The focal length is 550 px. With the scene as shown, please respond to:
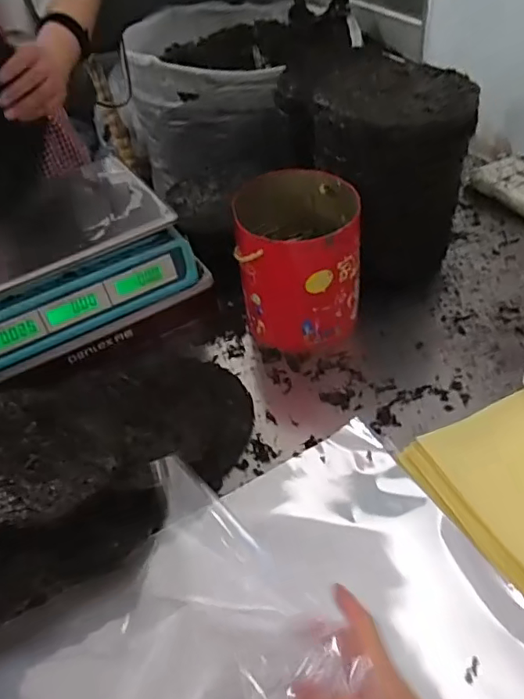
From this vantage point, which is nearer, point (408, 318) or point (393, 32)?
point (408, 318)

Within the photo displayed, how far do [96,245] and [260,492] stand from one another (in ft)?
1.190

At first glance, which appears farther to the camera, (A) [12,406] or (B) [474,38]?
(B) [474,38]

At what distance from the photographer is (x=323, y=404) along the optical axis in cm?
68.5

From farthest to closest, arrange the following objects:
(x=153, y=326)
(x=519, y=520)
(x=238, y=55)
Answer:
1. (x=238, y=55)
2. (x=153, y=326)
3. (x=519, y=520)

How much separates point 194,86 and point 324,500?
32.90 inches

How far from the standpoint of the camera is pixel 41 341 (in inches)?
26.57

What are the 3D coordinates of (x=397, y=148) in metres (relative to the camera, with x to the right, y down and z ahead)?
(0.163, -0.242, 0.656)

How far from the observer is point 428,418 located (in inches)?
25.69

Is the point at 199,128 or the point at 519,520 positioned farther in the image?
the point at 199,128

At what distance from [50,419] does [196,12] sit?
1.201 metres

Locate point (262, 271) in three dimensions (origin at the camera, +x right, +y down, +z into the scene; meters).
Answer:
(0.000, -0.096, 0.674)

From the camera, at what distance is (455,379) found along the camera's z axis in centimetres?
68.9

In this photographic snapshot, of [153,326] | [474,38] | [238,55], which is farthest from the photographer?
[238,55]

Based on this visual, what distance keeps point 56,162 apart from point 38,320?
0.367m

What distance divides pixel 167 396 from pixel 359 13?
1057 mm

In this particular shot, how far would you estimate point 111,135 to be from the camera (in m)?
1.454

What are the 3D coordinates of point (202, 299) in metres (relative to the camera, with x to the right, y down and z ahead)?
(-0.090, -0.076, 0.820)

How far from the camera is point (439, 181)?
724mm

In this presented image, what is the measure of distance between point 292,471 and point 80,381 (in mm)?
271

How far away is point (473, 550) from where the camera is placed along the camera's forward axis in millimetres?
511

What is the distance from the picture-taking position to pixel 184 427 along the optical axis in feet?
2.041

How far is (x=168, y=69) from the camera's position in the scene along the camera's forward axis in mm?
1064
